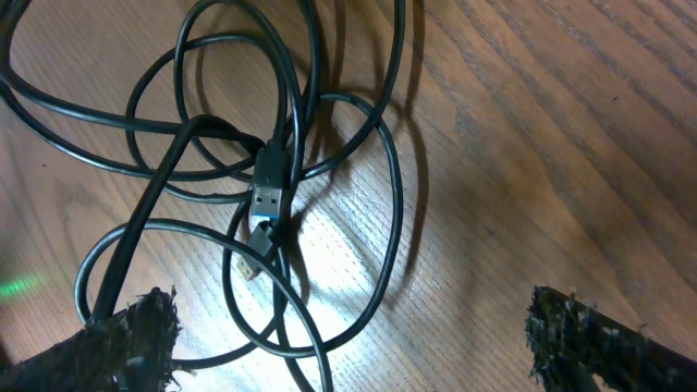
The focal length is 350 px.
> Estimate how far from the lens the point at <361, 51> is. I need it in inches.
6.8
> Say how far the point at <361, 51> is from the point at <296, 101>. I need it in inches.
1.7
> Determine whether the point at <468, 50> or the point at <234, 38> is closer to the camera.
point at <468, 50>
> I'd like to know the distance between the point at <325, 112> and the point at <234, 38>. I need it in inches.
2.6
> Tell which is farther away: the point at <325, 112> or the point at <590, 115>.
point at <325, 112>
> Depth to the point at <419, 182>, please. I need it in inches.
6.6
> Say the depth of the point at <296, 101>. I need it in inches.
6.1
